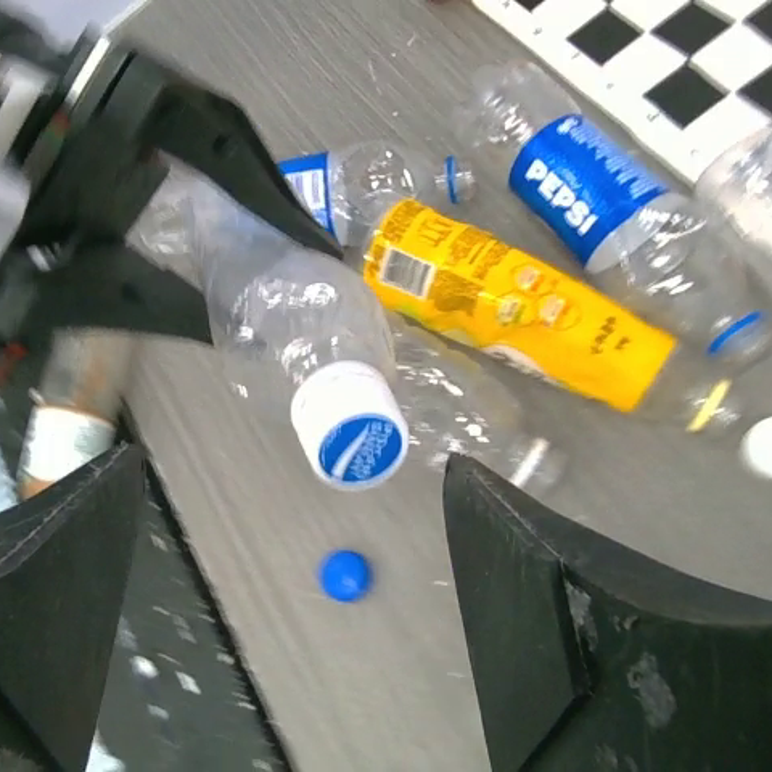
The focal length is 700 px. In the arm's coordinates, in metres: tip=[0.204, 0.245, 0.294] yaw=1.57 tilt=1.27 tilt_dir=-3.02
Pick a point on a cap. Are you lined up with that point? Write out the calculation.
Cap: at (348, 422)
Going straight down, the gripper lands at: (478, 583)
Gap right in the picture ≈ 0.000 m
Gap up in the picture ≈ 0.022 m
Picture right, in the arm's axes = (cos(yaw), sin(yaw)) = (cos(1.57), sin(1.57)) = (0.001, 1.000)
Picture up, in the arm's axes = (-sin(yaw), cos(yaw)) = (-1.000, 0.001)
Move = gap right × picture right + gap up × picture up = 0.000 × (0.001, 1.000) + 0.022 × (-1.000, 0.001) = (-0.022, 0.000) m
New position = tip + move = (0.204, 0.245) + (-0.022, 0.000) = (0.182, 0.245) m
Length of the move = √((-0.022)² + 0.000²) = 0.022 m
Lined up (within 0.02 m)? 0.022 ≥ 0.02, so no
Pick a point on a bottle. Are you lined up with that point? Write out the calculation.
Bottle: at (628, 224)
Going straight down, the gripper lands at: (478, 583)
Gap right in the picture ≈ 0.102 m
Gap up in the picture ≈ 0.178 m
Picture right, in the arm's axes = (cos(yaw), sin(yaw)) = (cos(1.57), sin(1.57)) = (0.001, 1.000)
Picture up, in the arm's axes = (-sin(yaw), cos(yaw)) = (-1.000, 0.001)
Move = gap right × picture right + gap up × picture up = 0.102 × (0.001, 1.000) + 0.178 × (-1.000, 0.001) = (-0.178, 0.102) m
New position = tip + move = (0.204, 0.245) + (-0.178, 0.102) = (0.026, 0.347) m
Length of the move = √((-0.178)² + 0.102²) = 0.205 m
Lined up (within 0.02 m)? 0.205 ≥ 0.02, so no
